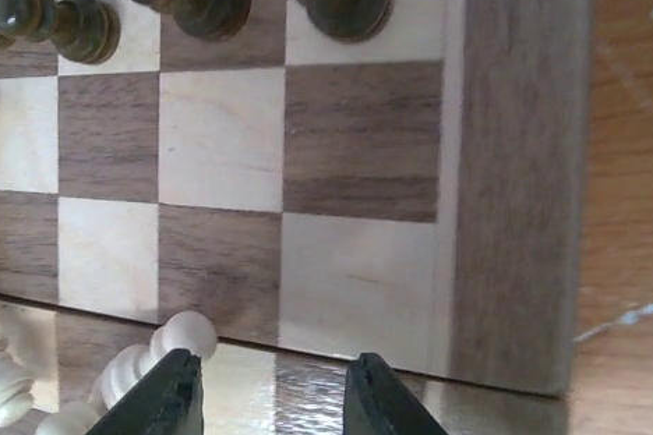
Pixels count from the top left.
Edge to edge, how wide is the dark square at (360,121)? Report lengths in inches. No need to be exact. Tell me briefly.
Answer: Probably around 1 inch.
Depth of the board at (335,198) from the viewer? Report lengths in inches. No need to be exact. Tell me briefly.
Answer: The board at (335,198) sits about 4 inches away.
